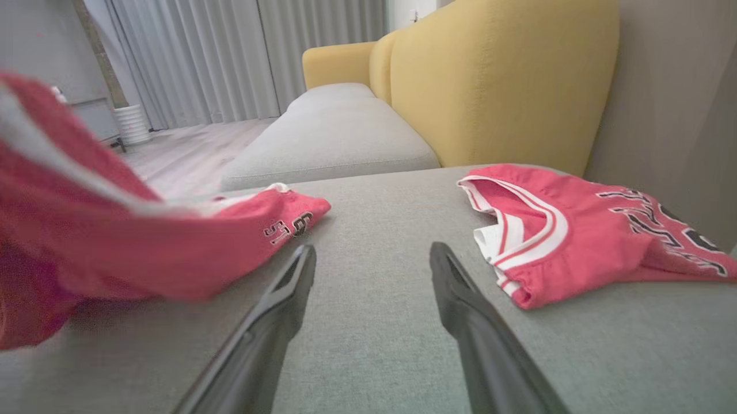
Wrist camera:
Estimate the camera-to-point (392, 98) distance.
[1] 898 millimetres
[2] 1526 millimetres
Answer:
[2] 1526 millimetres
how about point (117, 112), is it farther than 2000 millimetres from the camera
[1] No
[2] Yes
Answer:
[2] Yes
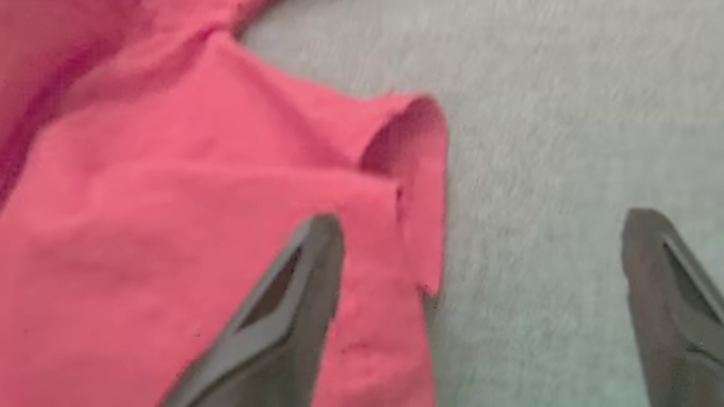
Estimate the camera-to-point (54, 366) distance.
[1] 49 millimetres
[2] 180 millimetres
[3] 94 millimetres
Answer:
[2] 180 millimetres
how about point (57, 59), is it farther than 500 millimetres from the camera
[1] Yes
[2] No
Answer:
[2] No
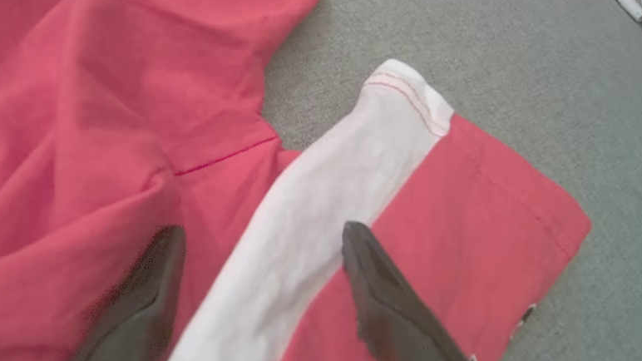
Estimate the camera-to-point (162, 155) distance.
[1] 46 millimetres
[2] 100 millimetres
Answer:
[2] 100 millimetres
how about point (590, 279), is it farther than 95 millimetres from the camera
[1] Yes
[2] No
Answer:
[1] Yes
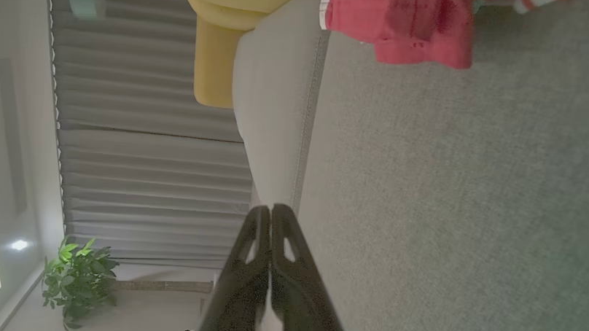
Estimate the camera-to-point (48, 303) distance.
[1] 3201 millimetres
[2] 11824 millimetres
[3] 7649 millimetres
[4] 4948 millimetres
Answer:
[1] 3201 millimetres
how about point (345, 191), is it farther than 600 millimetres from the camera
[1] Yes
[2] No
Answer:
[2] No
